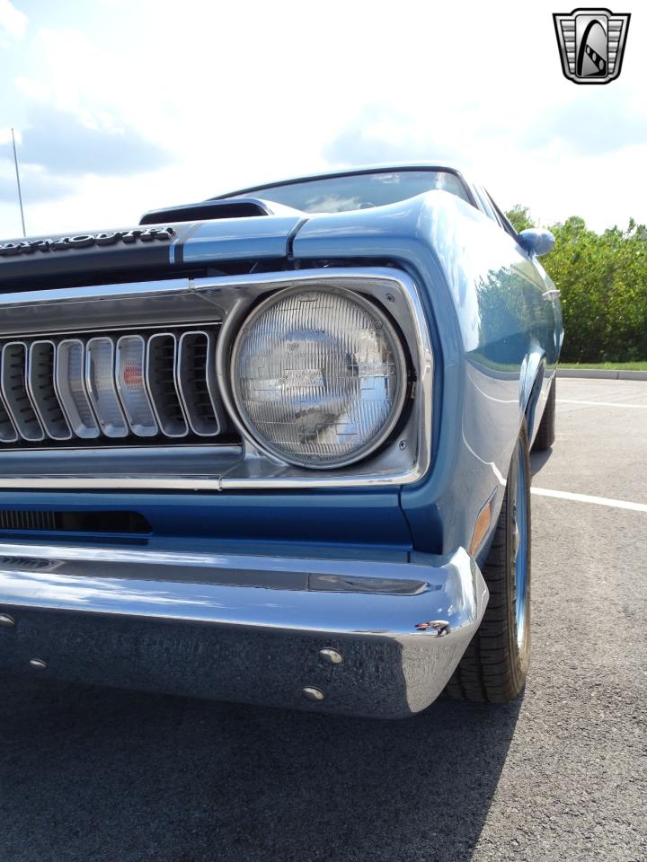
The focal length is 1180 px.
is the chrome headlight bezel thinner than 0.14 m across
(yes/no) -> no
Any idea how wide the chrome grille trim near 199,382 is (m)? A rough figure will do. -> Just about 0.04 m.
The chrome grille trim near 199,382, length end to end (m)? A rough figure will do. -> It's about 0.11 m long.
